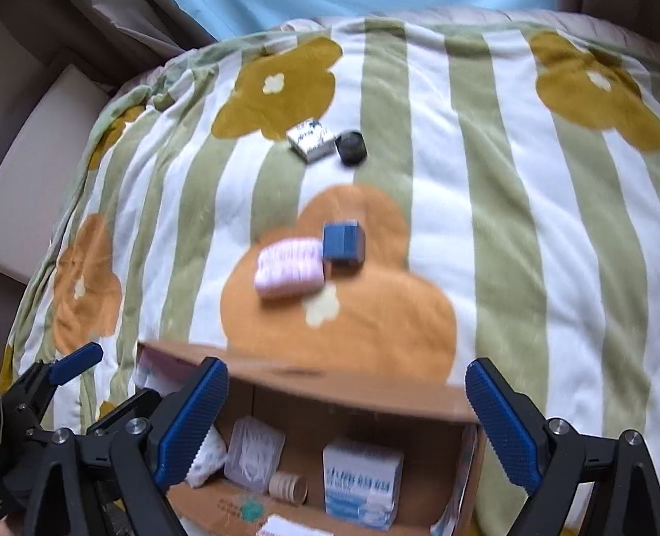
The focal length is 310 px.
(1) What's the 3D distance the small white packet at pixel (310, 138) to the black round cap at pixel (352, 148), in meters?
Solution: 0.065 m
(2) Can you see whether the spot at (253, 454) or the small white packet at pixel (310, 138) is farther from the camera?
Solution: The small white packet at pixel (310, 138)
(3) Where along the depth axis is the blue cube box at pixel (342, 242), counting from the camera, in meters?
Solution: 0.314 m
(4) Measure how far the pink rolled towel at pixel (289, 268) and the spot at (253, 454) are from each other. (in meters)
Solution: 0.212 m
(5) Can you tell me whether the black round cap at pixel (352, 148) or the tan tape roll at pixel (288, 485) is closer to the camera?
Solution: The tan tape roll
